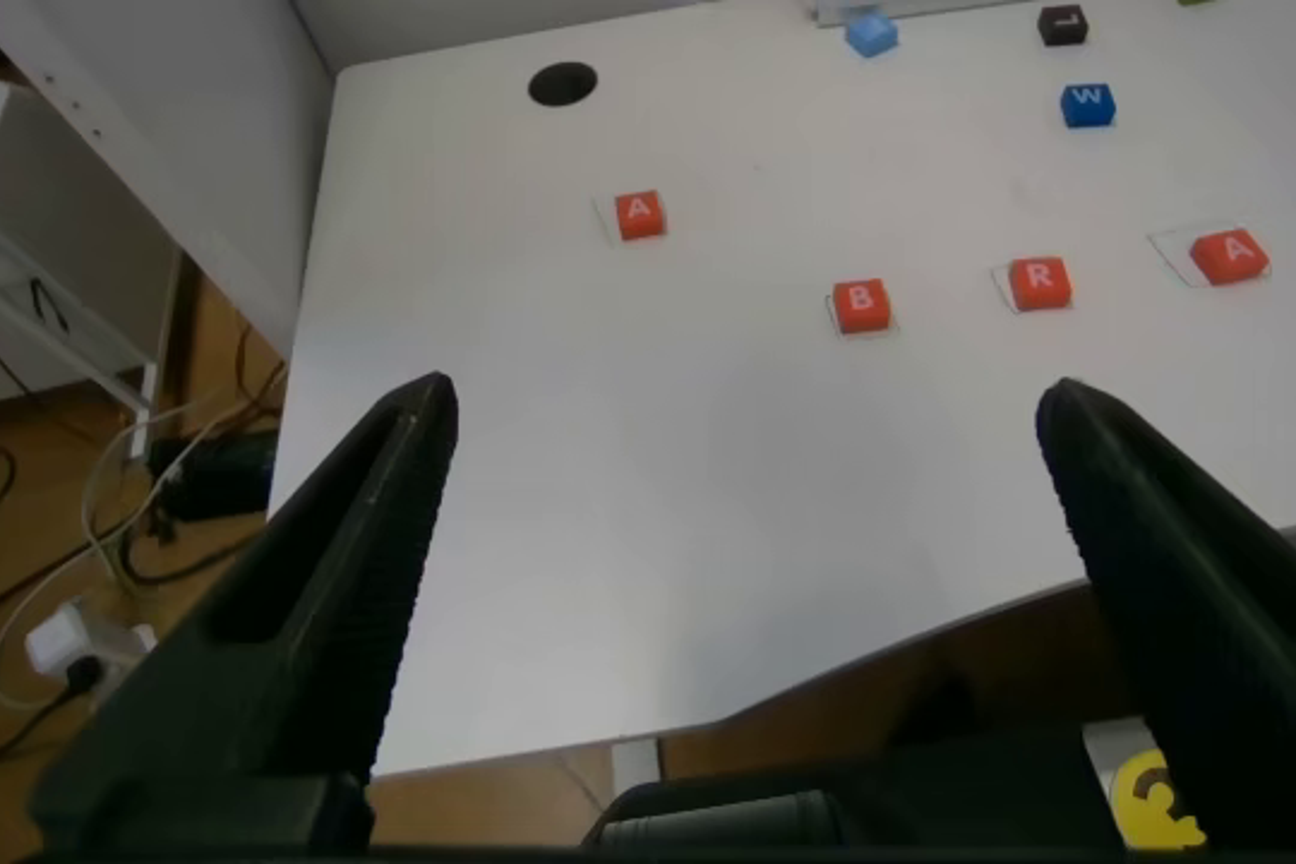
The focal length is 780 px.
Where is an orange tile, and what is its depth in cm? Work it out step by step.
Position in the image: (1040, 277)
Opposite edges: (1011, 286), (1068, 281)
Size in the image = sqrt((1068 - 1011)^2 + (286 - 281)^2) = 57 px
Physical size: about 3.4 cm
Depth = focal length * physical size / size in the image = 780 * 3.4 / 57 = 46.5 cm
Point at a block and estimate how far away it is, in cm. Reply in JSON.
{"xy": [1232, 260], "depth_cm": 47.2}
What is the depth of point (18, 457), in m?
1.402
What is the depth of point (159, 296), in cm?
141.3
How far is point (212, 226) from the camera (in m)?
0.460
